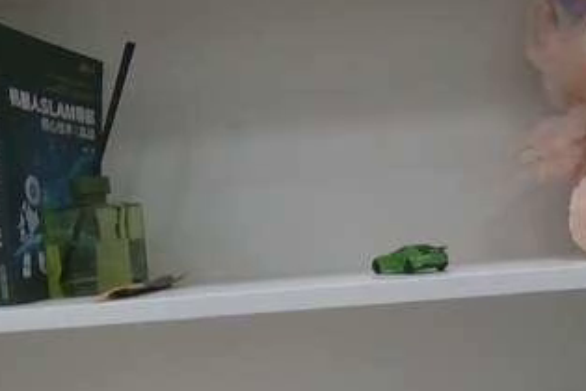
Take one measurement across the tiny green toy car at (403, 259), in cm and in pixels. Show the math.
Physical size ≈ 7.2 cm
Endpoints: (372, 259), (449, 259)
Size in the image = 449 - 372 = 77 px
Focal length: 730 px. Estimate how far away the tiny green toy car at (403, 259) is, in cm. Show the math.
Depth = focal length · physical size / size in the image = 730 · 7.2 / 77 = 68.3 cm
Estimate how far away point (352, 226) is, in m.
0.821
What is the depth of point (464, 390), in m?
0.825
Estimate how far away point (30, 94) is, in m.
0.709
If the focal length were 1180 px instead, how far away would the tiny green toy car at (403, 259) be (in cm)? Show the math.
Depth = focal length · physical size / size in the image = 1180 · 7.2 / 77 = 110.3 cm
